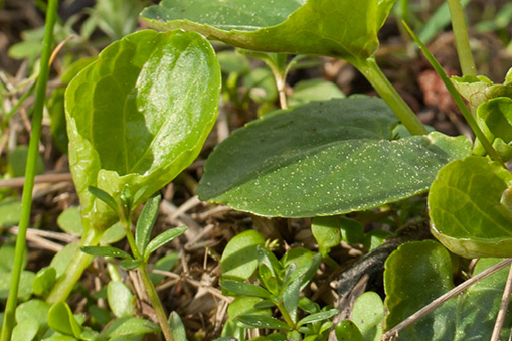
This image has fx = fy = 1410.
range the oval leaf with smooth edge at 324,160 to the slender green stalk at 27,184 ... 4cm
estimated depth of the slender green stalk at 27,184 ... 16cm
pixel 270,9 distance from pixel 109,87 ... 2cm
pixel 270,9 z distance from camera ... 18cm
depth at pixel 329,192 ... 17cm
